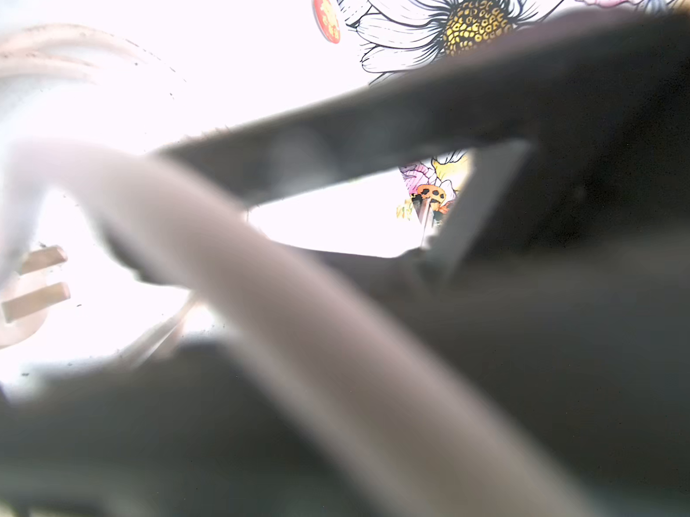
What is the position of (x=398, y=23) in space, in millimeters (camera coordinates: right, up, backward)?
(72, 303, -404)

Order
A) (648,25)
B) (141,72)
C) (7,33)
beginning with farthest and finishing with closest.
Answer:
(141,72)
(7,33)
(648,25)

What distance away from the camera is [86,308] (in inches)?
4.81

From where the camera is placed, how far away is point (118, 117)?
13.6cm

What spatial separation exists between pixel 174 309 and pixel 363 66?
44.3 cm

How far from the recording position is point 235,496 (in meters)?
0.03

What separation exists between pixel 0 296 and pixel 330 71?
0.32 m

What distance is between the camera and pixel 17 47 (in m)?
0.10

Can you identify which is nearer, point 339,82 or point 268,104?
point 268,104

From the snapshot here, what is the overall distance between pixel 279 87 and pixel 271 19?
55 millimetres

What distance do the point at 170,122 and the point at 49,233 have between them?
0.08m

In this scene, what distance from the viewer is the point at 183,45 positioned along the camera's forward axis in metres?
0.17

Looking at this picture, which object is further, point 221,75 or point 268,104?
point 268,104

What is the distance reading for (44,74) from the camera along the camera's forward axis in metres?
0.11

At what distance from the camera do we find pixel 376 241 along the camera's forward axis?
1.237ft

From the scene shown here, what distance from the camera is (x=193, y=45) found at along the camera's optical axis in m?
0.17

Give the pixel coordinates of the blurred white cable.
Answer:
(252, 285)

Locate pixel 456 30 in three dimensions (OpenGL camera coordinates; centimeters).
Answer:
(14.4, 28.2, -39.4)
